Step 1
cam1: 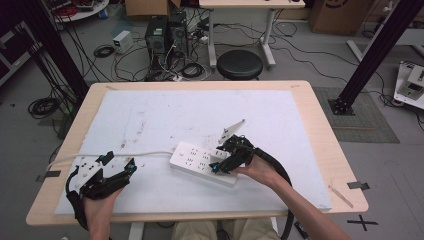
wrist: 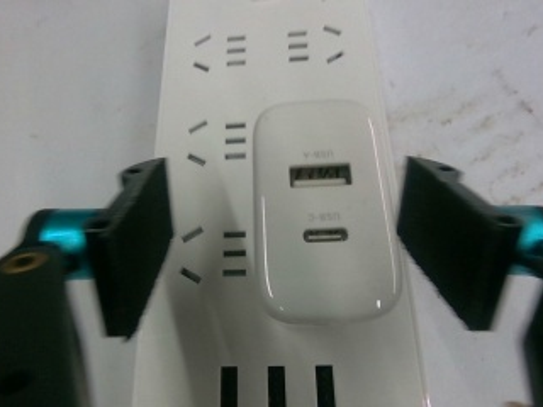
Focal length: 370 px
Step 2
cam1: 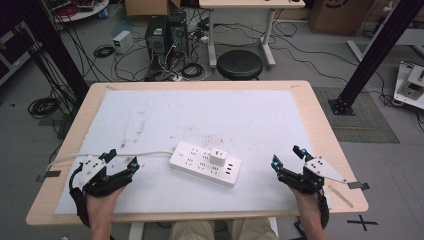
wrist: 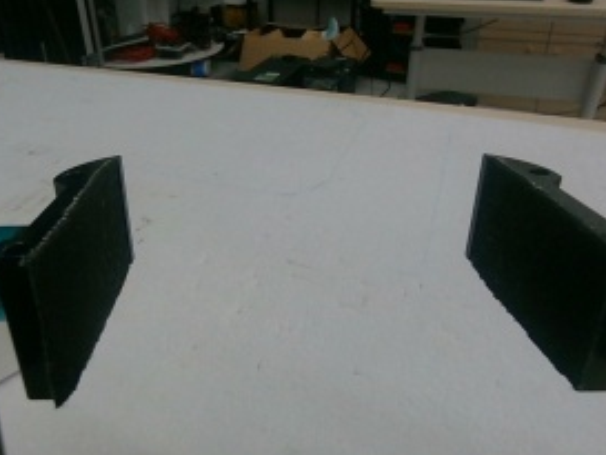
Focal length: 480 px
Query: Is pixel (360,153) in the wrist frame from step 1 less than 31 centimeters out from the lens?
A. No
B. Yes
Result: B. Yes
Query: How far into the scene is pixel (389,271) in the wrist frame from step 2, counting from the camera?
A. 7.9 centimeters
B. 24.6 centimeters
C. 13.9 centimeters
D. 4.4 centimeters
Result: B. 24.6 centimeters
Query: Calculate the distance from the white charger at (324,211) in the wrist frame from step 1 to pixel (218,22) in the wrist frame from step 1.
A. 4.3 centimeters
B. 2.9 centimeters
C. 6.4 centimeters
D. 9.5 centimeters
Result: D. 9.5 centimeters
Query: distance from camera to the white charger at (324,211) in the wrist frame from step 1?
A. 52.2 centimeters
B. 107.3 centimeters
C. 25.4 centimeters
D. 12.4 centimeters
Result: D. 12.4 centimeters
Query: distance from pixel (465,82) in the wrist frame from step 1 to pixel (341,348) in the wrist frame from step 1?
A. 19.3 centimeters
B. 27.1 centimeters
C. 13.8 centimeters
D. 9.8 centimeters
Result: C. 13.8 centimeters
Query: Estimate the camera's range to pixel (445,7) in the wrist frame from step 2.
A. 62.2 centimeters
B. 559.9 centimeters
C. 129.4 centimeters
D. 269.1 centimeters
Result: C. 129.4 centimeters
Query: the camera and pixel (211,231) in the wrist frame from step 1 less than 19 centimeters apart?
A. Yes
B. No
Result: A. Yes
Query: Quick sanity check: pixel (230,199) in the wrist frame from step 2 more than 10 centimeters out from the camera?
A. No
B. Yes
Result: B. Yes
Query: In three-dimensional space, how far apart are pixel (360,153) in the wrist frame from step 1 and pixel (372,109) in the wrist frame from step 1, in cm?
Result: 2.0 centimeters
